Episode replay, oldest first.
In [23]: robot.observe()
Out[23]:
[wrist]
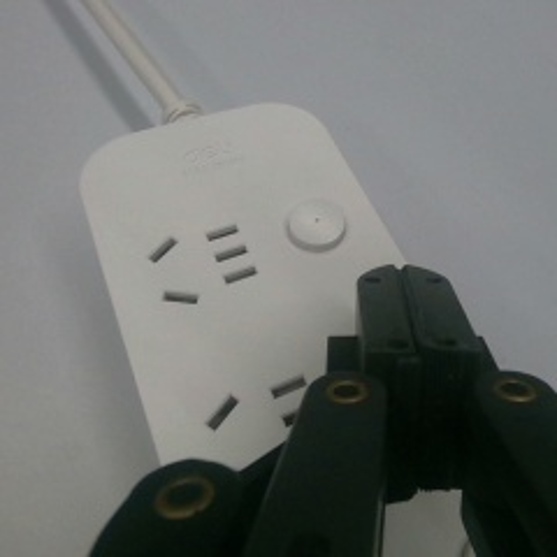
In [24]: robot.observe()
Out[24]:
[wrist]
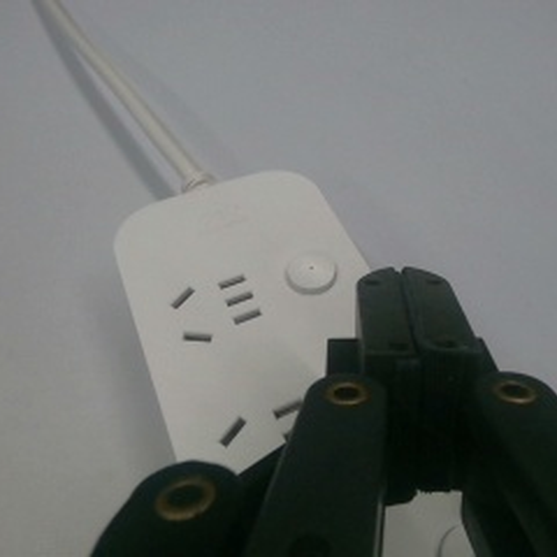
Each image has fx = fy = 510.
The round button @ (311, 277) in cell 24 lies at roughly 14.6 cm from the camera.
